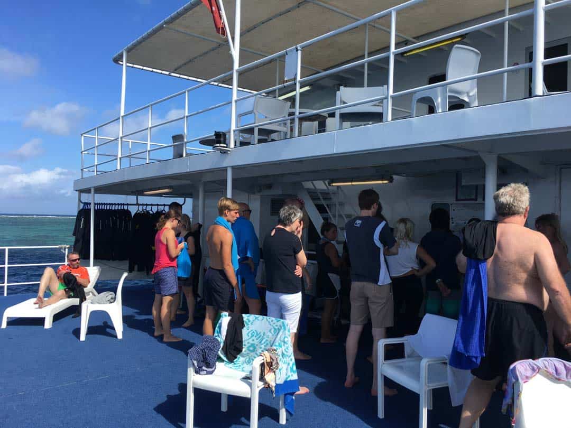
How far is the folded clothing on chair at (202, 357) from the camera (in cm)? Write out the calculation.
Endpoints: (204, 335), (204, 374)
Physical size ≈ 30.9 cm
Apparent size = 374 - 335 = 39 px
Focal length ≈ 450 px
Distance = focal length · physical size / apparent size = 450 · 30.9 / 39 = 356.5 cm
